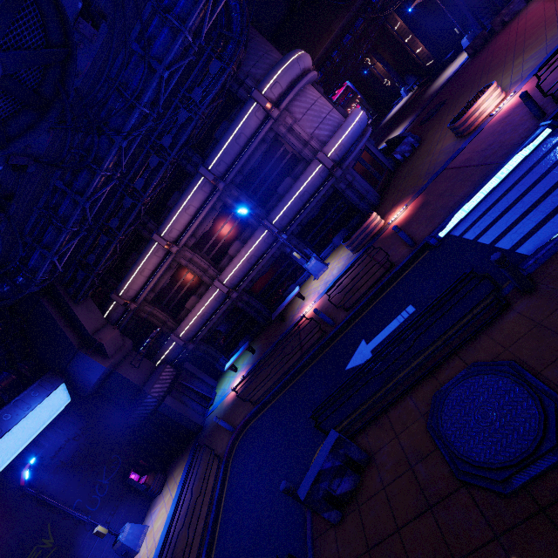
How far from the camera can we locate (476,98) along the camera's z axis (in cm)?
1248

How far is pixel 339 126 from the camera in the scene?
54.3 feet

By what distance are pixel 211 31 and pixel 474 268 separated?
16.4 m

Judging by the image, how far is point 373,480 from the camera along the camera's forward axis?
568 cm

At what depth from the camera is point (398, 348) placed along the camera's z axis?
25.8 feet

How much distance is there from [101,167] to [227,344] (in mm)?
14459

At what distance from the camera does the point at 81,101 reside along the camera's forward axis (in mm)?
8133

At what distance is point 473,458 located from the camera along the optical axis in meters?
4.44

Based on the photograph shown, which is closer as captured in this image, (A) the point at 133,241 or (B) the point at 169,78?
(B) the point at 169,78

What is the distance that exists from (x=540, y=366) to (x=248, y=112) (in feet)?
51.7

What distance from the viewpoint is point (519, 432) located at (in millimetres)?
4184

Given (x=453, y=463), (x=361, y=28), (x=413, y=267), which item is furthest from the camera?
(x=361, y=28)

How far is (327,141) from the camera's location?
1630 cm

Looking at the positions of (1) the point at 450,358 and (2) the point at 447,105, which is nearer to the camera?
(1) the point at 450,358

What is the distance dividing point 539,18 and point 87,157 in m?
23.7

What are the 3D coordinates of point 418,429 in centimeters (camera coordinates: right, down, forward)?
(281, 303, 563)

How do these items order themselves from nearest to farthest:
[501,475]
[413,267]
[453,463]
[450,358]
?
[501,475], [453,463], [450,358], [413,267]

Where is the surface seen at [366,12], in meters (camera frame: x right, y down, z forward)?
(7.28, -22.12, 23.17)

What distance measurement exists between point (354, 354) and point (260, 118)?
43.0 ft

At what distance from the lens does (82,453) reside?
14859 millimetres

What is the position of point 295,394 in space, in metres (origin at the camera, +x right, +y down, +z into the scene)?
(0.62, 4.47, 10.80)

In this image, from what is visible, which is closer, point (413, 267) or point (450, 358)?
point (450, 358)

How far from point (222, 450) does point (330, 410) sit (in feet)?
21.6
